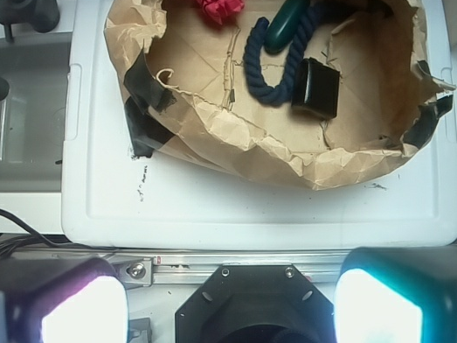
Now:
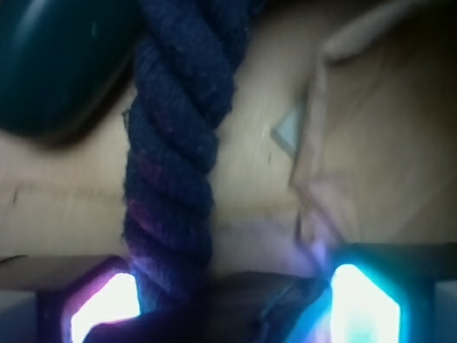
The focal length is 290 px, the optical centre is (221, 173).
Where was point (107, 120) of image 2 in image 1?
[285, 49]
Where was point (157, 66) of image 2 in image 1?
[300, 35]
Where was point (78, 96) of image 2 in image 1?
[286, 41]
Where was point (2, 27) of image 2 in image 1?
[276, 28]
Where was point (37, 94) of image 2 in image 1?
[280, 40]
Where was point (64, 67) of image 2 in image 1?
[285, 36]
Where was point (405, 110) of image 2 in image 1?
[351, 44]
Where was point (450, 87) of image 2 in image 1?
[362, 39]
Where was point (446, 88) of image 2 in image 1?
[361, 39]
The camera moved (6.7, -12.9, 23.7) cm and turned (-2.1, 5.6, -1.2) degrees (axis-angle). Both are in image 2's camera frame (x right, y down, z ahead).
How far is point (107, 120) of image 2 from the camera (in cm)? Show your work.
Match in image 1: (285, 49)
Lens distortion: small
With the camera's turn undone = (285, 49) rotated by (2.1, -5.6, 1.2) degrees = (259, 40)
Parallax in x = 259 - 107 = 152 px
Pixels from centre = 259 - 221 = 38 px
Depth = (focal length * move right - pixels from centre * move ahead) / parallax = (290 * 6.7 - 38 * 23.7) / 152 = (1943 - 900.6) / 152 = 1042.4 / 152 = 6.9 cm
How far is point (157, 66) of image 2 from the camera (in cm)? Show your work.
Match in image 1: (300, 35)
Lens distortion: small
With the camera's turn undone = (300, 35) rotated by (2.1, -5.6, 1.2) degrees = (274, 26)
Parallax in x = 274 - 157 = 117 px
Pixels from centre = 274 - 221 = 53 px
Depth = (focal length * move right - pixels from centre * move ahead) / parallax = (290 * 6.7 - 53 * 23.7) / 117 = (1943 - 1256.1) / 117 = 686.9 / 117 = 5.9 cm
